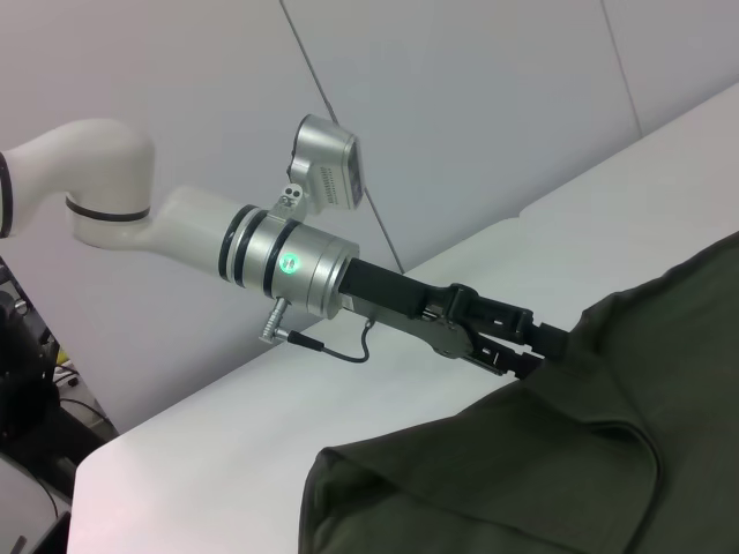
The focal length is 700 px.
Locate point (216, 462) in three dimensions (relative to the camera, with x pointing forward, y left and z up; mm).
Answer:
(662, 150, -173)

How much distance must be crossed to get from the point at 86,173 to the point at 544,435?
363 millimetres

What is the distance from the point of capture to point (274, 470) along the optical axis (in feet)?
1.97

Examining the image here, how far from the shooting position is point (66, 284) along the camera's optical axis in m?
0.80

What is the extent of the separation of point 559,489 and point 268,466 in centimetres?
28.3

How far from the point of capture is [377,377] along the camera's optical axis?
26.29 inches

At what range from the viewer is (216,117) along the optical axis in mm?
800

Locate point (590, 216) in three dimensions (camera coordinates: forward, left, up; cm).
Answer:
(79.0, -24.1, 7.0)

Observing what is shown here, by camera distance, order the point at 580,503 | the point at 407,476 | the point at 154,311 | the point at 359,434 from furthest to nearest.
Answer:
the point at 154,311 > the point at 359,434 > the point at 407,476 > the point at 580,503

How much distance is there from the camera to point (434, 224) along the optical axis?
925 millimetres

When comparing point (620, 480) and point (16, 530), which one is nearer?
point (620, 480)

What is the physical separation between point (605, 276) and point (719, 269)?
0.10 meters

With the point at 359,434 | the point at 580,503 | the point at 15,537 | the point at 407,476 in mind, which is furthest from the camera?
the point at 15,537

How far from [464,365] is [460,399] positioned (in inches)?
2.10

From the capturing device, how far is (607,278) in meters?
0.64

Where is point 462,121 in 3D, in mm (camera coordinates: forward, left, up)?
(895, -110, 201)

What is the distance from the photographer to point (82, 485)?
74.6 centimetres

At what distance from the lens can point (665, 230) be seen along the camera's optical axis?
0.68 metres

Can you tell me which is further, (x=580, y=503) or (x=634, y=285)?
(x=634, y=285)

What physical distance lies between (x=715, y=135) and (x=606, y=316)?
416 millimetres

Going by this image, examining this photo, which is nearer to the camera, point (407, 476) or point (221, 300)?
point (407, 476)

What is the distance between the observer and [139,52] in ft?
2.47

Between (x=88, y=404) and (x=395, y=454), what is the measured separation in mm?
1800
